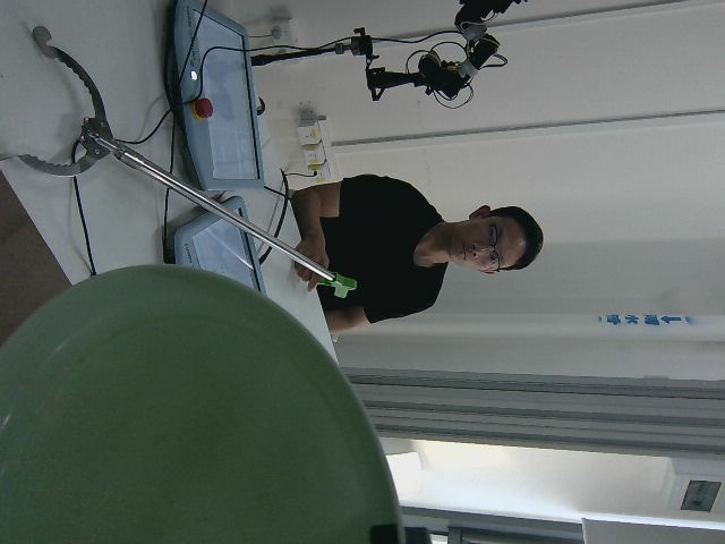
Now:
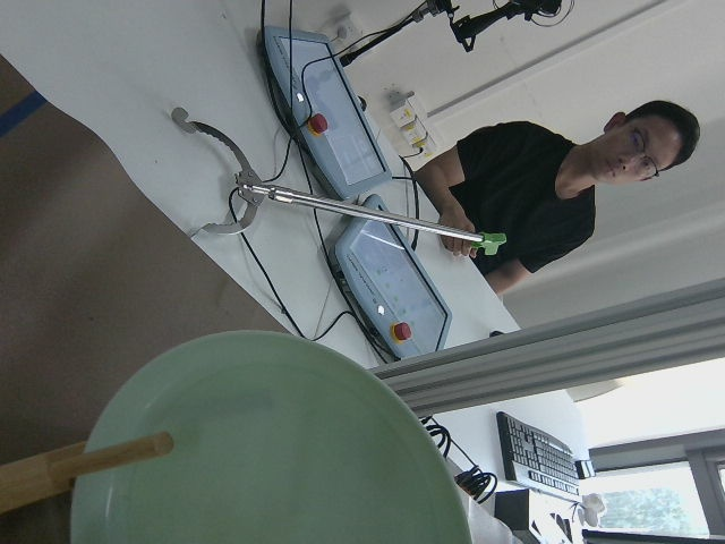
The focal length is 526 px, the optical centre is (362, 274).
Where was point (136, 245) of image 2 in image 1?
out of view
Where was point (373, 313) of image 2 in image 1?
hidden
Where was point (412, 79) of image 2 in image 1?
[327, 105]
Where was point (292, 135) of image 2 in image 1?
[173, 108]
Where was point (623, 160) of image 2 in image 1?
[476, 247]
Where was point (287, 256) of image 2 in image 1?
[118, 224]
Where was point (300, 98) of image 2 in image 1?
[194, 76]
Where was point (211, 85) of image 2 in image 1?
[98, 24]
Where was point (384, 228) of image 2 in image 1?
[237, 233]
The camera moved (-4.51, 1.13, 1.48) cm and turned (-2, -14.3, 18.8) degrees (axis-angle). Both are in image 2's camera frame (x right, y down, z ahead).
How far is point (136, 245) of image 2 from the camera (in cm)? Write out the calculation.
Same point in image 1: out of view, so can't triangulate
Estimated depth ≈ 41.3 cm
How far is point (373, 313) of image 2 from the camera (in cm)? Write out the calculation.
Same point in image 1: hidden, so can't triangulate
Estimated depth ≈ 81.2 cm
